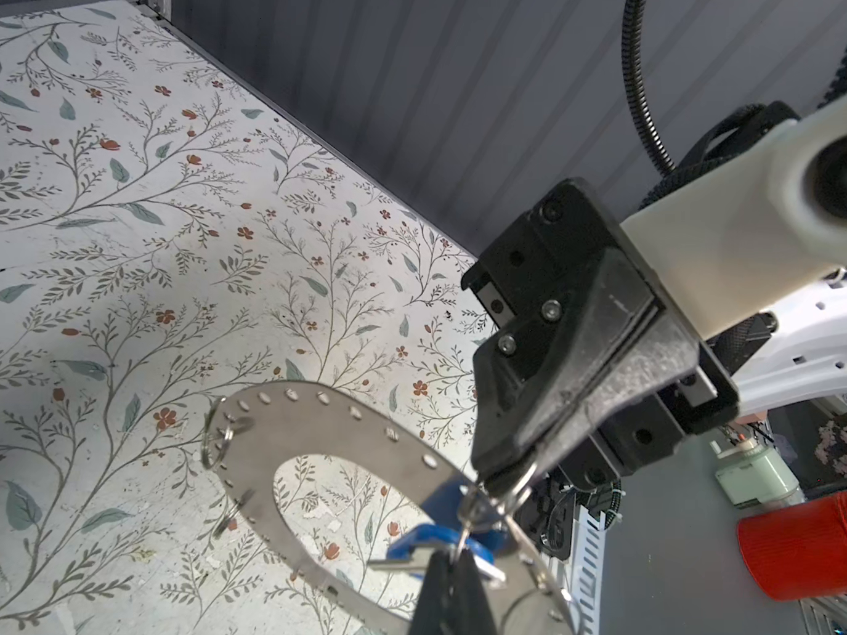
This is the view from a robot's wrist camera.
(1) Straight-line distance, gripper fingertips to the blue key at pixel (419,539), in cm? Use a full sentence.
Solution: From the end effector fingertips to the blue key at pixel (419,539) it is 1.4 cm.
